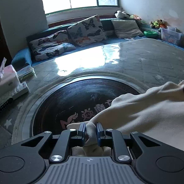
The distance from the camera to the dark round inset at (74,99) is 9.6in.
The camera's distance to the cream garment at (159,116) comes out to 5.8in.
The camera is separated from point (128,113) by 6.6in.
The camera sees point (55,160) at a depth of 2.2in.
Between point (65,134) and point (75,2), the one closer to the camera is point (65,134).
